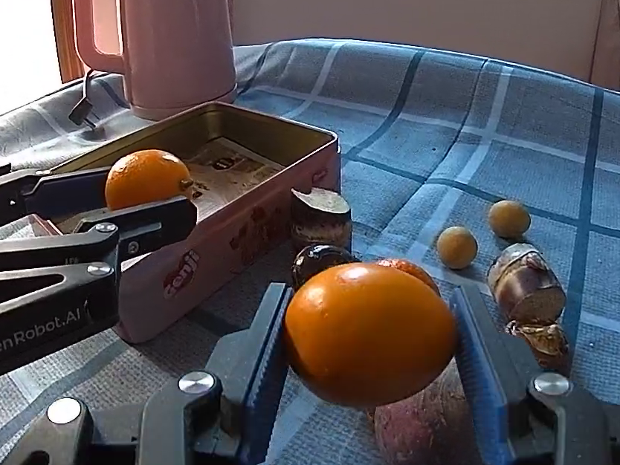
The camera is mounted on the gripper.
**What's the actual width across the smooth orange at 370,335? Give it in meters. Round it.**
0.04 meters

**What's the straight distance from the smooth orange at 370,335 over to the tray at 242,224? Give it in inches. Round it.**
7 inches

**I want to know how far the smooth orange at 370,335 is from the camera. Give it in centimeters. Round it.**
9 centimeters

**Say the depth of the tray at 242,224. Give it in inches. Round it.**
10 inches

